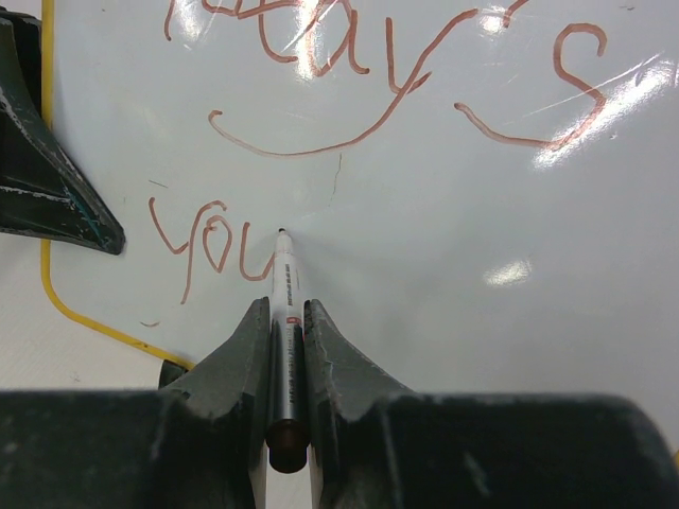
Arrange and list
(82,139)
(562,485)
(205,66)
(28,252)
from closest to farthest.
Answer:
(562,485)
(205,66)
(82,139)
(28,252)

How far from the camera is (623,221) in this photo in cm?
19.1

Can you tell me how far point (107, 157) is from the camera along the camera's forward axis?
0.745ft

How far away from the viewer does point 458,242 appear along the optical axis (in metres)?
0.207

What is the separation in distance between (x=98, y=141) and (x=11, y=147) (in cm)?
4.1

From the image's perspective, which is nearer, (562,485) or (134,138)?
(562,485)

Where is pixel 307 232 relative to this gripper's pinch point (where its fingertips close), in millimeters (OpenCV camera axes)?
(1, -28, 72)

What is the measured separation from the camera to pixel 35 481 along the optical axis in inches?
1.14

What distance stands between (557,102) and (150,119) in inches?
6.98

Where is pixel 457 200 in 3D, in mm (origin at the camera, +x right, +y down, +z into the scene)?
(49, -23, 201)

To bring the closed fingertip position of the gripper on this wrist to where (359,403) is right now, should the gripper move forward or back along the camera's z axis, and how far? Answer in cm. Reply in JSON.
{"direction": "back", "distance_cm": 7.7}

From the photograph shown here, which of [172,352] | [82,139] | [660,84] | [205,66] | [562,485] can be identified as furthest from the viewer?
[172,352]

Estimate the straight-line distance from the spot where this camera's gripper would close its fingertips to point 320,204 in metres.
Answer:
0.077

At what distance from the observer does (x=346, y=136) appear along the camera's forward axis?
20.0 cm

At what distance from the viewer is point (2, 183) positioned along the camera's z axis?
21.7cm

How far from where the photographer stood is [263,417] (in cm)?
9.7

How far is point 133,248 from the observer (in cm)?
24.5

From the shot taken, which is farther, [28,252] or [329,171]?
[28,252]

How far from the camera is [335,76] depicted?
0.192m

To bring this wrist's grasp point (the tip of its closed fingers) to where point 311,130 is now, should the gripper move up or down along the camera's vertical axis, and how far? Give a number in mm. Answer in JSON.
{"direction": "up", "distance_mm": 72}

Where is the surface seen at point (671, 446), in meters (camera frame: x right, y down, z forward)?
(0.150, 0.088, 0.224)

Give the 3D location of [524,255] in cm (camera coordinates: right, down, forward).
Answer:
(7.8, 0.0, 20.4)

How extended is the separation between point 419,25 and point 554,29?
47 mm

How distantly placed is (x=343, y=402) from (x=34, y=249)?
1.118 feet

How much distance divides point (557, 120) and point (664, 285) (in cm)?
8.1

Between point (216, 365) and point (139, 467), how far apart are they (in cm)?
5.8

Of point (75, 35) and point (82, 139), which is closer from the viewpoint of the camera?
point (75, 35)
